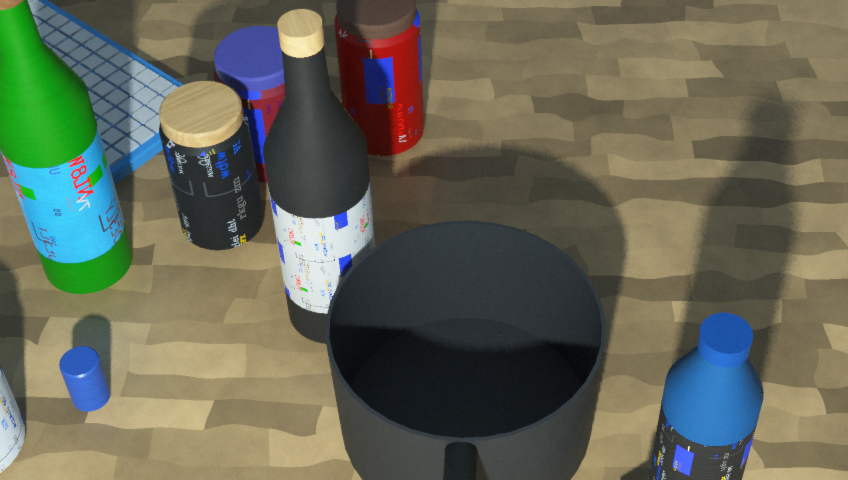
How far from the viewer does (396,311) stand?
1.091 metres

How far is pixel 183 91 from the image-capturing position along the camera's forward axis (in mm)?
1114

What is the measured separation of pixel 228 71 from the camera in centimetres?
115.0

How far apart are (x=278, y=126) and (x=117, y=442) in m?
0.284

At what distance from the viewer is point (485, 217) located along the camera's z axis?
1202mm

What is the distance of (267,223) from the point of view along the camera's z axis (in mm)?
1204

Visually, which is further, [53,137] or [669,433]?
[53,137]

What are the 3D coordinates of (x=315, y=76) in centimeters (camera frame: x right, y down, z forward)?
(-7.4, -11.1, 93.3)

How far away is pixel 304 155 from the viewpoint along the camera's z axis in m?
0.966

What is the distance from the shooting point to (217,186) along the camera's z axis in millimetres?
1120

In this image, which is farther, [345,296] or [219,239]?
[219,239]

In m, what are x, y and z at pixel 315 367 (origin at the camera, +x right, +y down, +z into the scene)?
(-0.087, 0.102, 1.098)

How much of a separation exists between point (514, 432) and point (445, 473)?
55 millimetres

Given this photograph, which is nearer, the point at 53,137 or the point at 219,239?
the point at 53,137

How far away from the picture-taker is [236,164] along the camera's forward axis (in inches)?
43.91

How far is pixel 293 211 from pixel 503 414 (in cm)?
22.8

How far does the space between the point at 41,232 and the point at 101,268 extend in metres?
0.062
